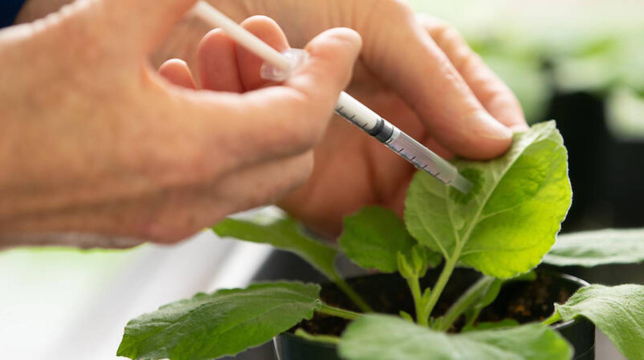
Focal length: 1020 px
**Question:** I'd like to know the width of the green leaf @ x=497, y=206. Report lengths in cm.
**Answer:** 5.0 centimeters wide.

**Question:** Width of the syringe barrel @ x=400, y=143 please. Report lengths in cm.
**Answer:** It measures about 0.6 centimeters.

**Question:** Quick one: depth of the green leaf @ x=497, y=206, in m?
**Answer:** Estimated at 0.314 meters.

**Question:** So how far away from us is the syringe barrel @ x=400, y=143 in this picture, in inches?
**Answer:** The depth is 12.6 inches.

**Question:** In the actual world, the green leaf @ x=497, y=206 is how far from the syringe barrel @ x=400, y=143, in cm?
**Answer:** It comes to 3.6 centimeters.

